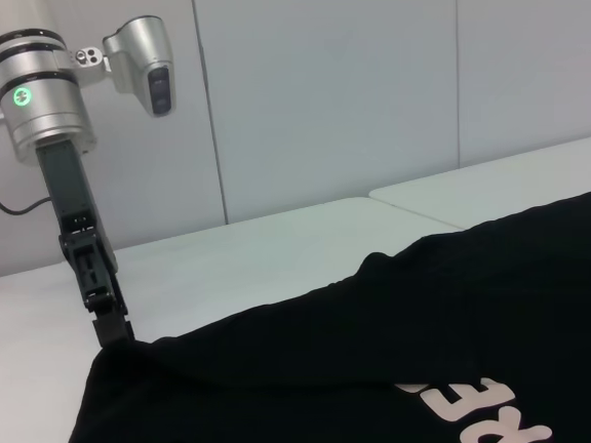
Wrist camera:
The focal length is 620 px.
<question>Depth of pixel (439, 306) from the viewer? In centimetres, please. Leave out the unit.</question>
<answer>50.7</answer>
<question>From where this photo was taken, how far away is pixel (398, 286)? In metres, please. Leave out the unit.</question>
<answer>0.551</answer>
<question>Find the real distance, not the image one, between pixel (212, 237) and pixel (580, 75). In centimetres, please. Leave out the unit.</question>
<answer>68.5</answer>
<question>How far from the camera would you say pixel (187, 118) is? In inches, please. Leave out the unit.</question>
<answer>30.5</answer>
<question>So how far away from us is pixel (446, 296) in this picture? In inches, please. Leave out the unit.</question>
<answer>20.6</answer>
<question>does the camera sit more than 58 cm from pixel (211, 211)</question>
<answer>yes</answer>
